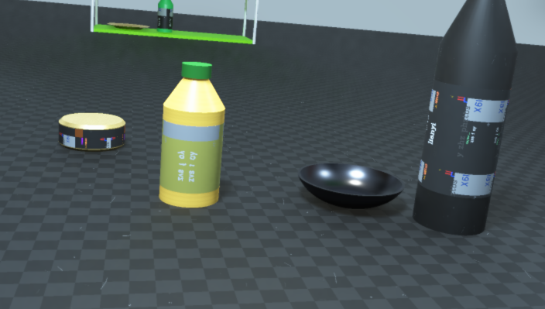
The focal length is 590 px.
Depth-wise, which is further back, the can at pixel (x=91, y=132) or the bottle at pixel (x=192, y=140)?
A. the bottle B. the can
B

Depth-wise, which is further back, the bowl at pixel (x=350, y=183) or the point at (x=503, y=252)?
A. the point at (x=503, y=252) B. the bowl at pixel (x=350, y=183)
B

Depth-wise, which is further back, the point at (x=130, y=183) or the point at (x=135, y=125)?
A. the point at (x=130, y=183) B. the point at (x=135, y=125)
B

Depth-wise, which is further back, the point at (x=474, y=155) or the point at (x=111, y=146)?
A. the point at (x=111, y=146) B. the point at (x=474, y=155)
A

Under 12 inches from the camera, the point at (x=191, y=125)?
A. No B. Yes
A

Tell me the distance from the viewpoint to the point at (x=185, y=86).
A. 14.3 inches B. 37.9 inches C. 8.8 inches D. 23.3 inches
D

What is the direct line distance between the bottle at pixel (x=192, y=140) and the bowl at pixel (x=350, y=183)?
A. 8.5 inches B. 4.0 inches
A

